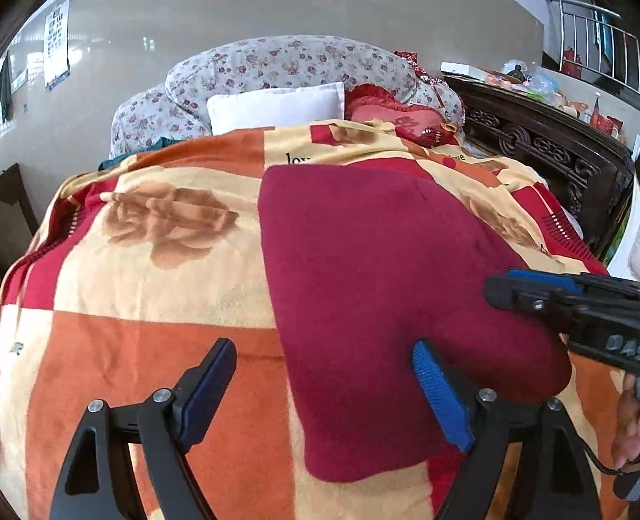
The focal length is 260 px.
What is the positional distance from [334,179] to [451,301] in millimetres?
145

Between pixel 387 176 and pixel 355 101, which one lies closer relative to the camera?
pixel 387 176

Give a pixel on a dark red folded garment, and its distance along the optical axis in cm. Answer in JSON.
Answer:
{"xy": [369, 281], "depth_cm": 14.3}

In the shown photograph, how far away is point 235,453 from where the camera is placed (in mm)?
119

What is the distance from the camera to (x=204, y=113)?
2.141 ft

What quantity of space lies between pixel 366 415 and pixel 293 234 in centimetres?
12.2

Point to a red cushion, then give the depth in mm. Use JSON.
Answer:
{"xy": [393, 117], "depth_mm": 711}

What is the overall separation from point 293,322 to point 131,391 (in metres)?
0.147

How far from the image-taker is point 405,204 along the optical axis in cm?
18.6

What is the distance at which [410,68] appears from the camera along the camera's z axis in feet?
2.472

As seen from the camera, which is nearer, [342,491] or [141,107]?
[342,491]

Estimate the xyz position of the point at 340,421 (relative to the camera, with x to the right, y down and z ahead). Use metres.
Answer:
(0.009, 0.077, 0.106)

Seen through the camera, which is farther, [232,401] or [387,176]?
[387,176]

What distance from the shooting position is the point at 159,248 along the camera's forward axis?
0.211 meters

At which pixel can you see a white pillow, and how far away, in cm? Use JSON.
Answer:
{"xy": [275, 109], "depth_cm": 61.9}

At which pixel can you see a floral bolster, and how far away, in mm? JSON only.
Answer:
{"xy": [285, 66], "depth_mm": 650}

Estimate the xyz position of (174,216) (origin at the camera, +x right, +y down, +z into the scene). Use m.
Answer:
(-0.165, -0.051, 0.259)

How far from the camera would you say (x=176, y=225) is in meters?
0.249

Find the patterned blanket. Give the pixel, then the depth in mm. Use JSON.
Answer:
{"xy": [158, 281], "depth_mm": 187}

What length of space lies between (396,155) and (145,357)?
0.433 meters

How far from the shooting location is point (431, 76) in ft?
2.602

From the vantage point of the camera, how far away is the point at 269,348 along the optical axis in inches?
6.68
